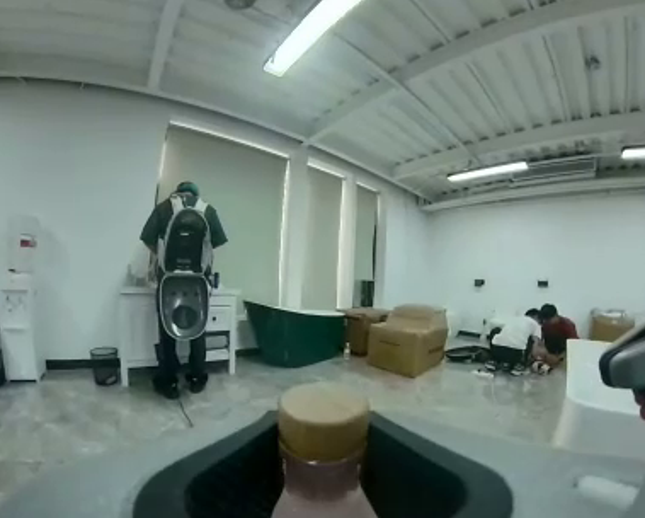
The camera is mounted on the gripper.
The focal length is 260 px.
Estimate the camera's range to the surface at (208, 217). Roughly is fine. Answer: 1.9 metres
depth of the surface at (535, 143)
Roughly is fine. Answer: 2.6 metres
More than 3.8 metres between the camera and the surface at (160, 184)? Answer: no
